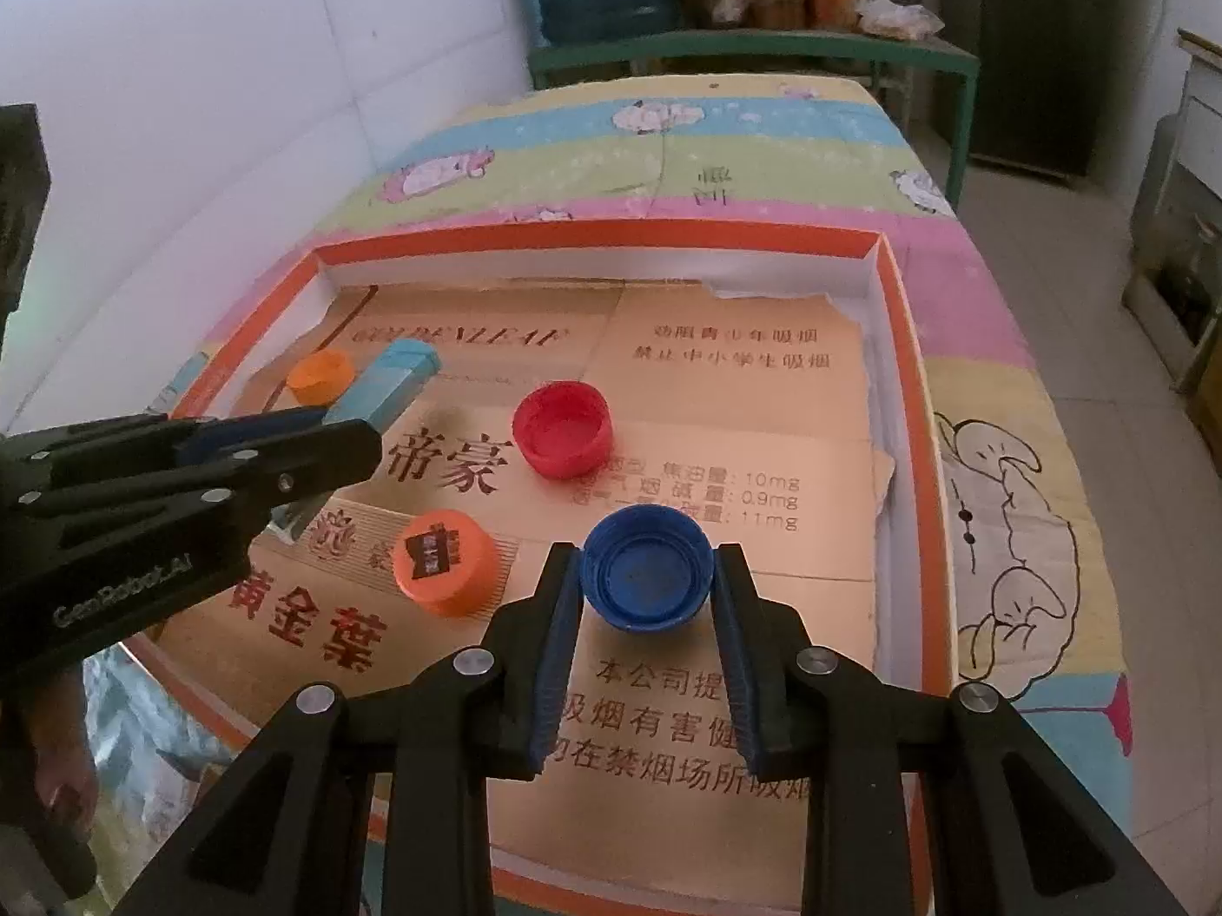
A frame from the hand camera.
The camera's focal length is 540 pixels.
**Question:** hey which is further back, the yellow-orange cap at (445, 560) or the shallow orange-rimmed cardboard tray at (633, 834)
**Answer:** The yellow-orange cap

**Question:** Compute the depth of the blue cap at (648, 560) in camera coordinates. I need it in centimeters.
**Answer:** 12.6 cm

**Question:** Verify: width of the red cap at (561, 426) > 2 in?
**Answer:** No

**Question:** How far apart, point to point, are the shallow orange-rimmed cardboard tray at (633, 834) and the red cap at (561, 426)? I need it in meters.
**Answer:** 0.121 m

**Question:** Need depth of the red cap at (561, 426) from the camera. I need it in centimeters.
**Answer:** 16.9 cm

